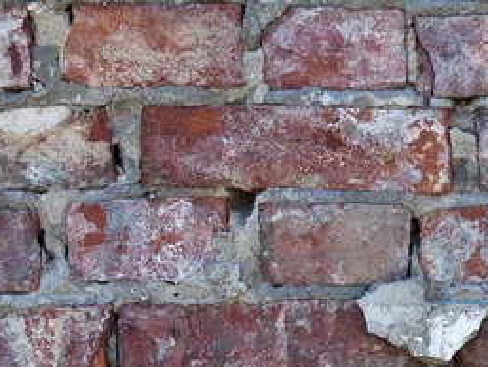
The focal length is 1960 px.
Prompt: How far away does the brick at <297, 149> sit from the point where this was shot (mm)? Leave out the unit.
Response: 1529

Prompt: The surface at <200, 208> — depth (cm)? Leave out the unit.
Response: 153.2

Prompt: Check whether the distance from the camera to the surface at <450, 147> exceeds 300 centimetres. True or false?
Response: False

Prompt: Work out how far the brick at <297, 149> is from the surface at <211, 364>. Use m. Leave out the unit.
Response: 0.180

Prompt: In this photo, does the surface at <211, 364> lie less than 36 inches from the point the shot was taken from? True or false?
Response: False

